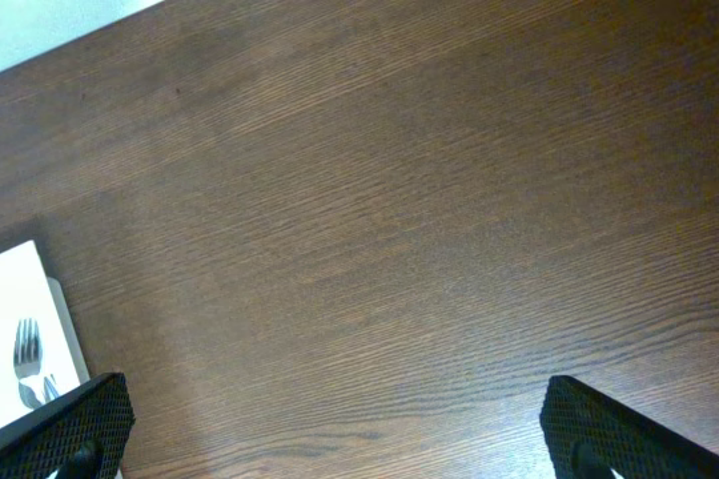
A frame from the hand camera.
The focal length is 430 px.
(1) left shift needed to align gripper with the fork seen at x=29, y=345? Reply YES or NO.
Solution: YES.
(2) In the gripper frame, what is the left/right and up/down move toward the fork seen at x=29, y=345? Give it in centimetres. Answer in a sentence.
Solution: Go 25.6 centimeters left and 16.1 centimeters down.
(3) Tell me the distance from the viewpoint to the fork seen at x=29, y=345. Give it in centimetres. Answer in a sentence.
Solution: It's about 36.1 centimeters away.
